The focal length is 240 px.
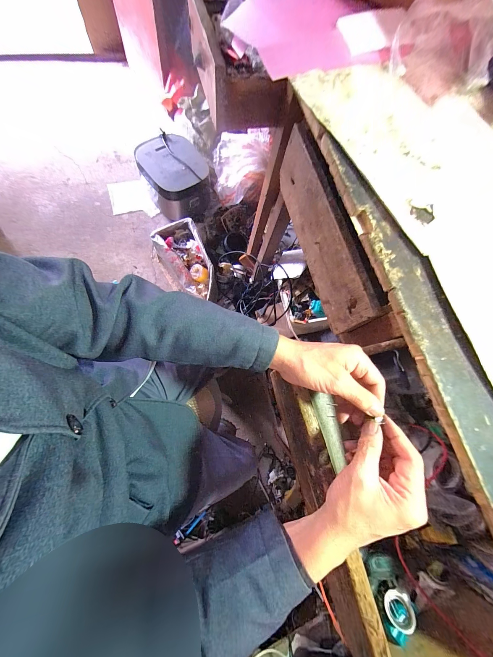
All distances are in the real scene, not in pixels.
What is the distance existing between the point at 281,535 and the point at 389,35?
0.76 meters

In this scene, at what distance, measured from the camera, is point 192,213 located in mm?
1142

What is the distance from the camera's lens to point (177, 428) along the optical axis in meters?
0.47

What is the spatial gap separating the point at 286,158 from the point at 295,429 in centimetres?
54.5

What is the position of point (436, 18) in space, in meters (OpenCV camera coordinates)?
(0.312, -0.511, 0.391)

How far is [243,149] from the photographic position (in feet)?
3.31

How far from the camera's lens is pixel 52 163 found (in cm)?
109.9

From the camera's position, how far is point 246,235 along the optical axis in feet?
3.77

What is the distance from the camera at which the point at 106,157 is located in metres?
1.16

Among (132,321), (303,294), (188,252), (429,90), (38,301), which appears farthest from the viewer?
(188,252)

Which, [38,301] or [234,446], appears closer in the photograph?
[38,301]

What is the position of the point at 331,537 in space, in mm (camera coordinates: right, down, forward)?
(86, 211, 240)

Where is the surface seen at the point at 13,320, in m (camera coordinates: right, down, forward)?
(-0.210, -0.007, 0.214)

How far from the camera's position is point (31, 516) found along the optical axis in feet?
0.51

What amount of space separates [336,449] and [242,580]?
0.20m

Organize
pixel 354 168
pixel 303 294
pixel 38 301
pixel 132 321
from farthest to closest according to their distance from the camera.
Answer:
pixel 303 294
pixel 354 168
pixel 132 321
pixel 38 301

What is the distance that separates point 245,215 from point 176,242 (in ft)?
1.25

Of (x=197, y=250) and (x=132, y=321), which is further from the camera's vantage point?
(x=197, y=250)

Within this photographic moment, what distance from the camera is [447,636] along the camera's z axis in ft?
1.01

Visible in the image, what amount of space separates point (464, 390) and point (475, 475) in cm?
8.7

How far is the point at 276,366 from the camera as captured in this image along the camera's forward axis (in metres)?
0.30

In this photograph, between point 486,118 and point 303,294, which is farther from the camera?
point 303,294

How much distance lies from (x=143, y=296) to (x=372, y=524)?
34.0cm
